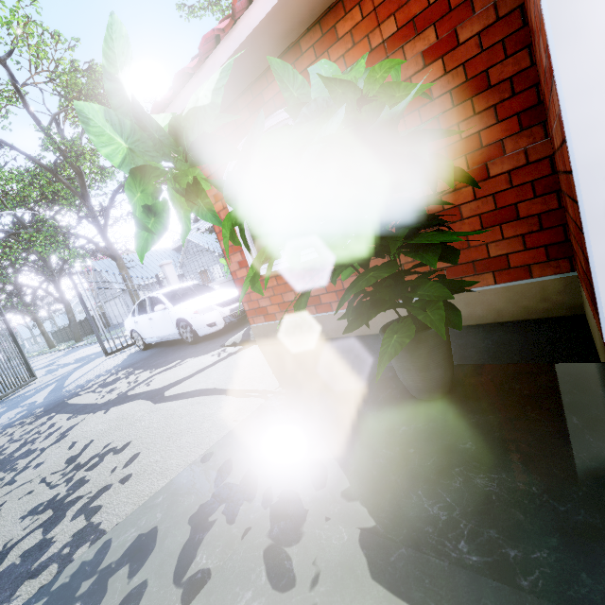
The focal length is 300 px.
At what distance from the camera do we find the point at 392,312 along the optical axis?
10.8 ft

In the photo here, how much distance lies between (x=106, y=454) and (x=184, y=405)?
0.80 meters

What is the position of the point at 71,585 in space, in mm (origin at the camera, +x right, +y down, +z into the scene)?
(-973, 1192, 1273)

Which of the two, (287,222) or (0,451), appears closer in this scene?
(287,222)

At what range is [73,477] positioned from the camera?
255 centimetres

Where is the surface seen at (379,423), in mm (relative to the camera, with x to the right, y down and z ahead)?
(333, 525, 1307)

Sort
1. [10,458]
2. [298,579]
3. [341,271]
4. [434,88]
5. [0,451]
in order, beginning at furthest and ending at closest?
1. [0,451]
2. [10,458]
3. [434,88]
4. [341,271]
5. [298,579]

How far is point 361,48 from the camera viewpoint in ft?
8.72

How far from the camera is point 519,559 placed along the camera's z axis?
2.22 ft

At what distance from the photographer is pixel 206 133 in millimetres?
1486

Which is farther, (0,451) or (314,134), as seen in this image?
(0,451)

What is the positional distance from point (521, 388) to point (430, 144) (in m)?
2.19

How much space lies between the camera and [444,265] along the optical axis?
9.29 ft

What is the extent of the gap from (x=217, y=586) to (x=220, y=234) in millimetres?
4230

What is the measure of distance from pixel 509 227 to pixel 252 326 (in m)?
3.53

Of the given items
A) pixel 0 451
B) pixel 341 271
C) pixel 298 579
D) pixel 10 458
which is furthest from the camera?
pixel 0 451

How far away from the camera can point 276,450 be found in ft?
5.62

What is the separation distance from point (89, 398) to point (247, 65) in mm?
5513

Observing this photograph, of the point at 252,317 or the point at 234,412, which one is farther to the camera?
the point at 252,317

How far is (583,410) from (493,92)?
7.65ft

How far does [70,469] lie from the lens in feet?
8.94

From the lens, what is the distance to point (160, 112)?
386 centimetres

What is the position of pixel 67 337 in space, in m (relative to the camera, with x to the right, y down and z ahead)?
(-33.44, 5.05, 43.06)
